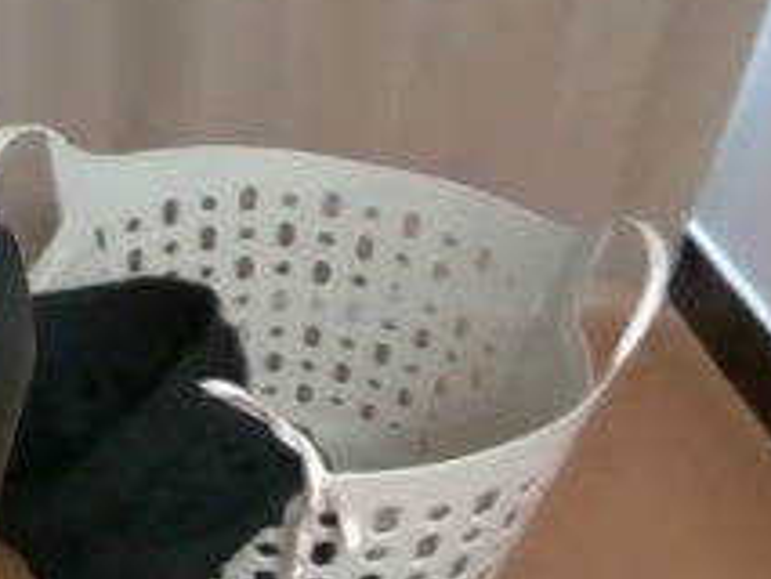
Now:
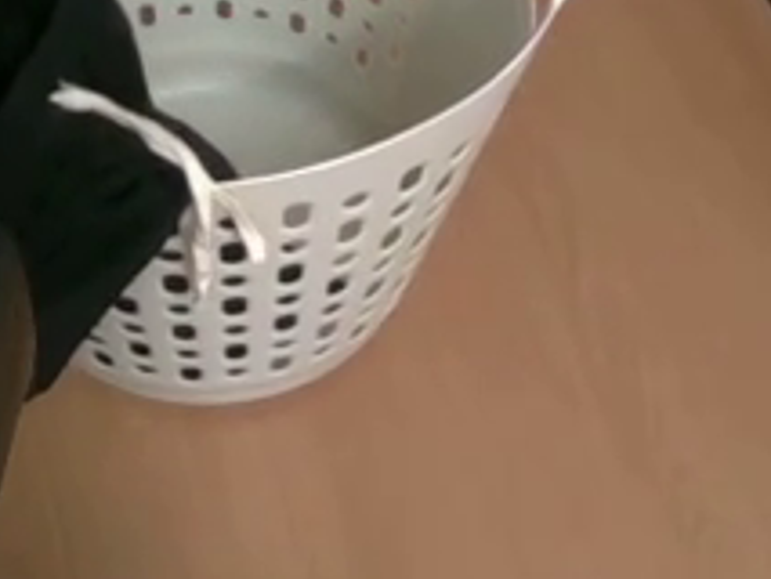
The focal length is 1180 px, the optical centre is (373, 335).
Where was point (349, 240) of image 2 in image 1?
[424, 558]
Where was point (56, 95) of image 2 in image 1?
[202, 383]
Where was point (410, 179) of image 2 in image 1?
[485, 502]
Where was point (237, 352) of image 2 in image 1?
out of view
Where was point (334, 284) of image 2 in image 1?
out of view
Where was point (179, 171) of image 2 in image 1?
[298, 457]
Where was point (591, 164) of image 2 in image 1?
[623, 564]
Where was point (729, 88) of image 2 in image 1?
[746, 512]
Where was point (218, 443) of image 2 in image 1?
out of view
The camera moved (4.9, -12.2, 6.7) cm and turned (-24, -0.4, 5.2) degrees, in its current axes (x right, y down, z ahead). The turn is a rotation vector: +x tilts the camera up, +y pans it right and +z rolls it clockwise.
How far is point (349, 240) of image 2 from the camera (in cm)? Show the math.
Same point in image 1: (424, 558)
Lens distortion: small
Corrected for the turn = (424, 558) rotated by (24, 0.4, -5.2) degrees = (430, 51)
Shift in y = 51 - 240 = -189 px
Pixels from centre = 51 - 335 = -284 px
Depth = (focal length * move down - pixels from centre * move ahead) / shift = (1180 * (-12.2) - (-284) * 6.7) / (-189) = (-14396 - (-1902.8)) / (-189) = -12493.2 / (-189) = 66.1 cm
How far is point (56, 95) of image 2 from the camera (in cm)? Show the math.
Same point in image 1: (202, 383)
Lens distortion: small
Corrected for the turn = (202, 383) rotated by (24, 0.4, -5.2) degrees = (180, -116)
Shift in y = -116 - 95 = -211 px
Pixels from centre = -116 - 335 = -451 px
Depth = (focal length * move down - pixels from centre * move ahead) / shift = (1180 * (-12.2) - (-451) * 6.7) / (-211) = (-14396 - (-3021.7)) / (-211) = -11374.3 / (-211) = 53.9 cm
